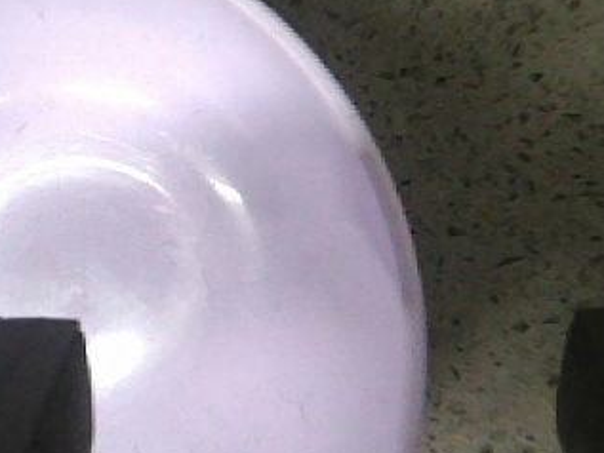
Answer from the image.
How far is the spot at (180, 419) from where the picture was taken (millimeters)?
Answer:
From the viewpoint of this photo, the spot at (180, 419) is 185 millimeters away.
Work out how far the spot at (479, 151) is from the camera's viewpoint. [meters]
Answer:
In camera coordinates, the spot at (479, 151) has a depth of 0.193 meters.
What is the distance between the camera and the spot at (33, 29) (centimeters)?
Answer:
The spot at (33, 29) appears at a camera distance of 16.5 centimeters.
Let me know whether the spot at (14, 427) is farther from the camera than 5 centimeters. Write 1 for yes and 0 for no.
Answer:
1
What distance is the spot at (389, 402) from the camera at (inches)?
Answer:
In camera coordinates, the spot at (389, 402) has a depth of 5.8 inches.
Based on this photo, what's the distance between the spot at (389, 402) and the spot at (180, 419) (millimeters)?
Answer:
Going straight from the spot at (389, 402) to the spot at (180, 419) covers 53 millimeters.
